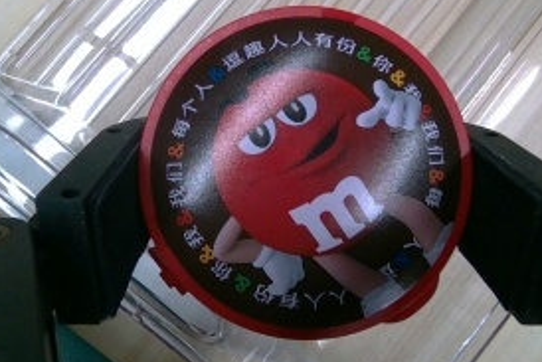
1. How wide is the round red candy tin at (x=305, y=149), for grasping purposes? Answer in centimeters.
approx. 6.5 centimeters
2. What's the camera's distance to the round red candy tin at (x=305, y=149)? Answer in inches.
approx. 3.2 inches
